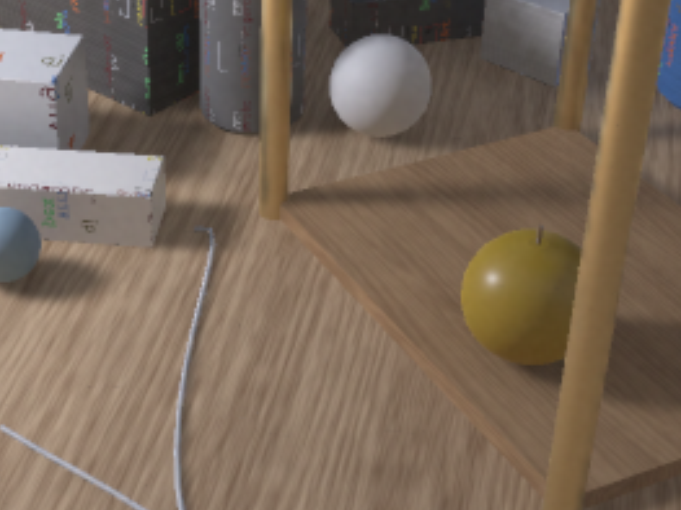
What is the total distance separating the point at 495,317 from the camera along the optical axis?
760mm

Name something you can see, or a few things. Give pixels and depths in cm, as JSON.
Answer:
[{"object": "block", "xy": [526, 27], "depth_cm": 107.5}, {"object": "jar", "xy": [242, 29], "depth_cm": 96.0}]

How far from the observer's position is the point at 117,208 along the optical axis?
87.6 centimetres

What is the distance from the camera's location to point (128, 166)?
2.945 ft

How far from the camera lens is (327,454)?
0.743 metres

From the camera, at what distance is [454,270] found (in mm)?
864

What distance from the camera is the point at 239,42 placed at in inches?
38.02

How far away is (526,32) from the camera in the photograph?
1.077m

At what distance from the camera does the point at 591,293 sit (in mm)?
635
